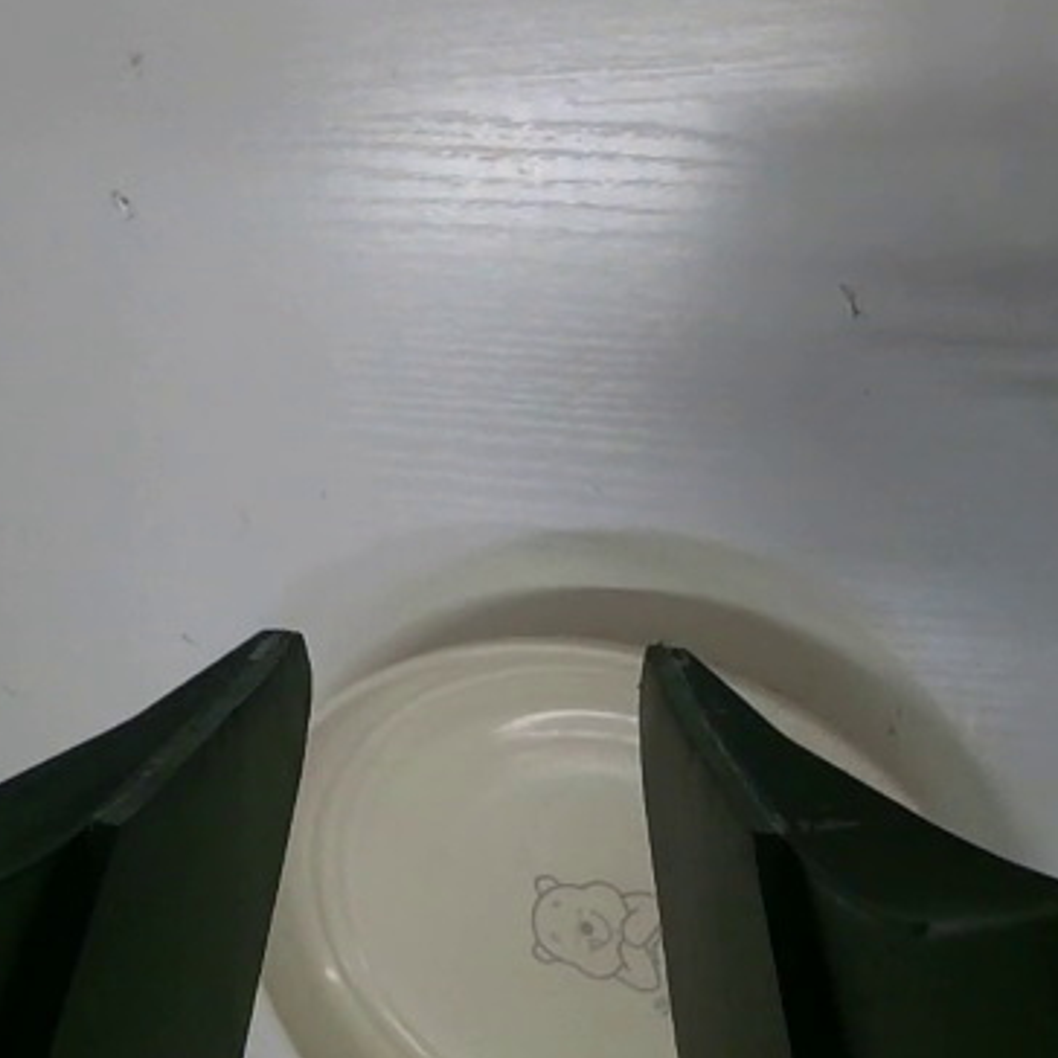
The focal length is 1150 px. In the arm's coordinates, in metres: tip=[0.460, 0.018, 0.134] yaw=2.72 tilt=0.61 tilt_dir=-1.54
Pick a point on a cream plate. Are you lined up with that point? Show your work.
Cream plate: pixel (483, 989)
Spot straight below the gripper: (641, 441)
Gap right in the picture: about -0.041 m
Gap up in the picture: about -0.170 m
Picture right, in the arm's axes = (cos(yaw), sin(yaw)) = (cos(2.72), sin(2.72)) = (-0.912, 0.409)
Picture up, in the arm's axes = (-sin(yaw), cos(yaw)) = (-0.409, -0.912)
Move = gap right * picture right + gap up * picture up = -0.041 * (-0.912, 0.409) + (-0.170) * (-0.409, -0.912) = (0.107, 0.138) m
New position = tip + move = (0.460, 0.018) + (0.107, 0.138) = (0.567, 0.156) m
Distance to move = sqrt(0.107^2 + 0.138^2) = 0.175 m
Lined up (within 0.02 m)? 0.175 >= 0.02, so no
